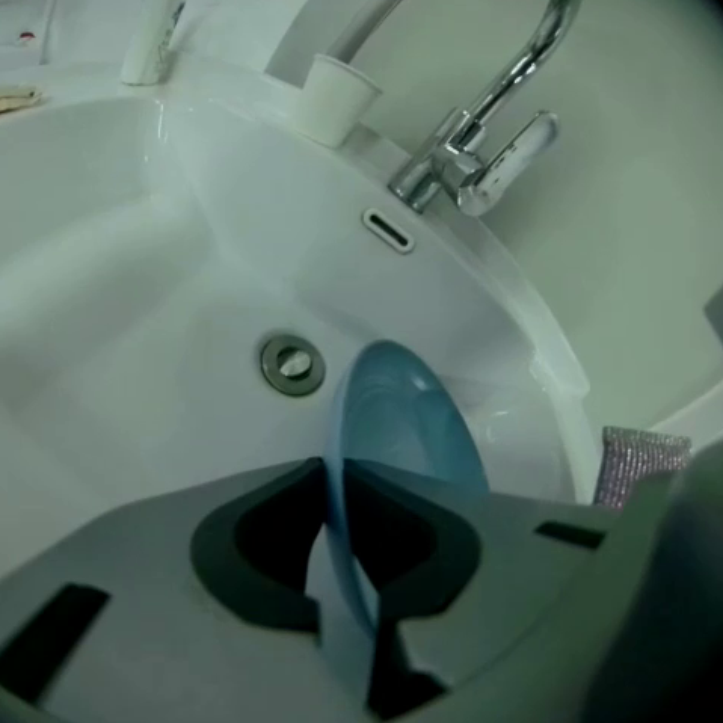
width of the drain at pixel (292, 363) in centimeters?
6.4

